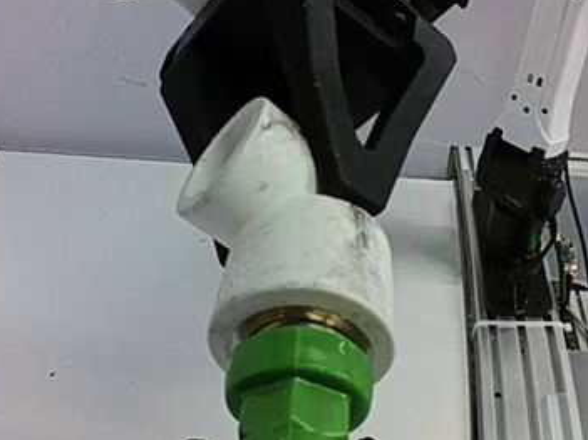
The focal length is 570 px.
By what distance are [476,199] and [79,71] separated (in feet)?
1.87

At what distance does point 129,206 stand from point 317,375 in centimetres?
66.1

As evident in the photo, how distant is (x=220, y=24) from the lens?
16.9 centimetres

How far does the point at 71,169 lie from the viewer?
791 mm

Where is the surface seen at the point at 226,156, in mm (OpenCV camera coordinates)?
(-15, -15, 131)

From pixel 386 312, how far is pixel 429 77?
79 millimetres

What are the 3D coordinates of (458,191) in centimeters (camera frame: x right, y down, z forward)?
(21.5, -3.5, 72.5)

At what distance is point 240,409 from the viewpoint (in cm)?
9.5

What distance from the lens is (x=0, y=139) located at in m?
0.86

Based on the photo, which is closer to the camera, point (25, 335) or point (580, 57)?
point (580, 57)

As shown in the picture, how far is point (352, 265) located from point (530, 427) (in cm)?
42.8

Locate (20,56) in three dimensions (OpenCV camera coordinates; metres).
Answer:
(-0.408, -0.238, 0.757)

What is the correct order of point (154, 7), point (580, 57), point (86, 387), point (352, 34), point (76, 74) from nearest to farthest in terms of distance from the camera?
point (352, 34)
point (580, 57)
point (86, 387)
point (154, 7)
point (76, 74)

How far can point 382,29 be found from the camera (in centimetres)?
16.1

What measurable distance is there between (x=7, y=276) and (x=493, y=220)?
21.86 inches

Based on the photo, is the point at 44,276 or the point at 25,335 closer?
the point at 25,335

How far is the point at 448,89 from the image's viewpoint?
699 mm

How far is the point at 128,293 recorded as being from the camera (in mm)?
601

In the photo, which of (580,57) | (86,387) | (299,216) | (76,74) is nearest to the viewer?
(299,216)

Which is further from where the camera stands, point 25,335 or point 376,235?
point 25,335

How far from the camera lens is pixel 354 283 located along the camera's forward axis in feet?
0.34

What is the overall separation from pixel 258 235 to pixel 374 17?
0.08 meters

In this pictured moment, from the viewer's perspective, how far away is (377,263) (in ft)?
0.37
